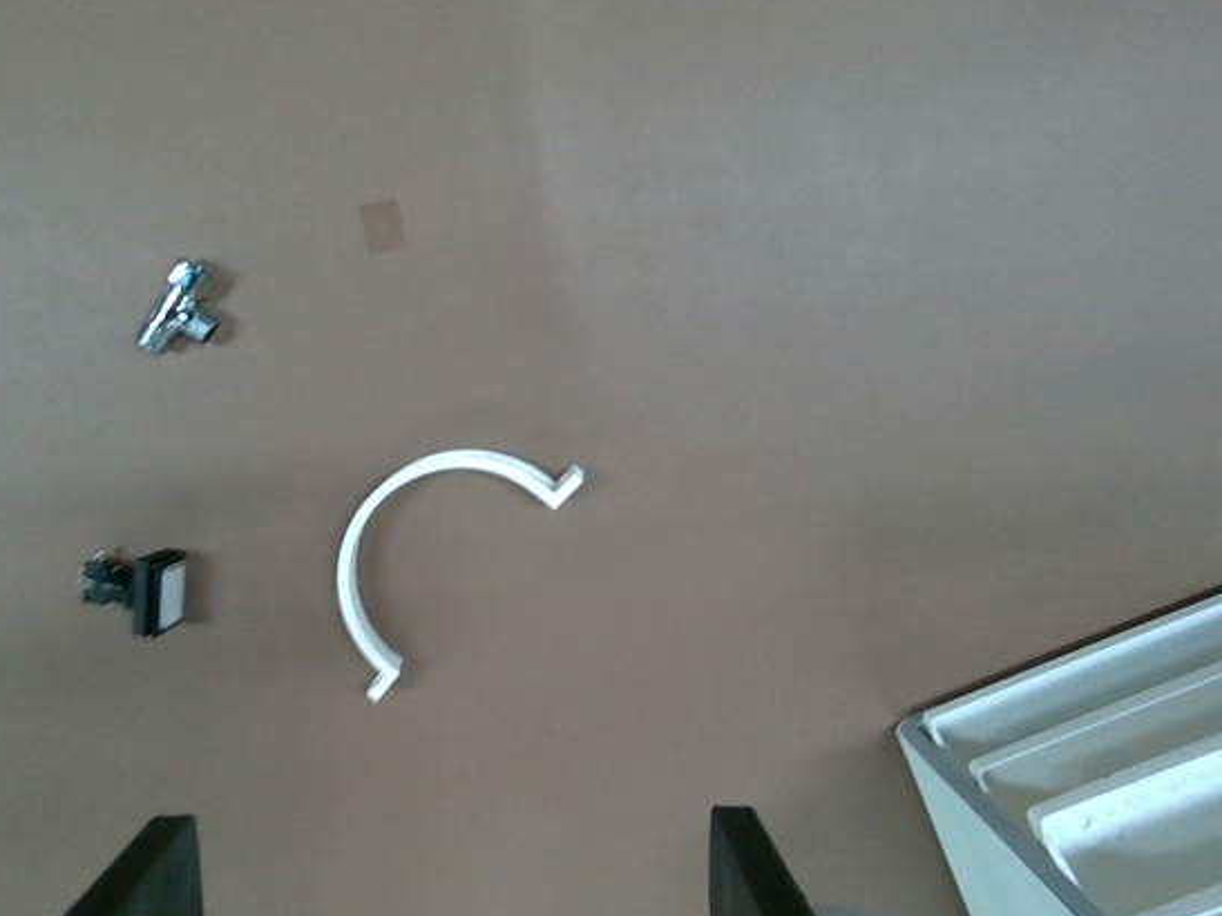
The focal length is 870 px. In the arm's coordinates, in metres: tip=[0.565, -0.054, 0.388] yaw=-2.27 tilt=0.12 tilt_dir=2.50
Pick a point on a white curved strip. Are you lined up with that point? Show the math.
White curved strip: at (523, 474)
Spot straight below the gripper: (492, 472)
Offset right in the image ≈ 0.019 m
Offset up in the image ≈ -0.001 m
Image right, in the arm's axes = (cos(yaw), sin(yaw)) = (cos(-2.27), sin(-2.27)) = (-0.644, -0.765)
Image up, in the arm's axes = (-sin(yaw), cos(yaw)) = (0.765, -0.644)
Move = offset right × image right + offset up × image up = 0.019 × (-0.644, -0.765) + (-0.001) × (0.765, -0.644) = (-0.013, -0.014) m
Goal = tip + move = (0.565, -0.054) + (-0.013, -0.014) = (0.552, -0.068) m
Distance to move = √((-0.013)² + (-0.014)²) = 0.019 m
Lined up (within 0.02 m)? 0.019 < 0.02, so yes
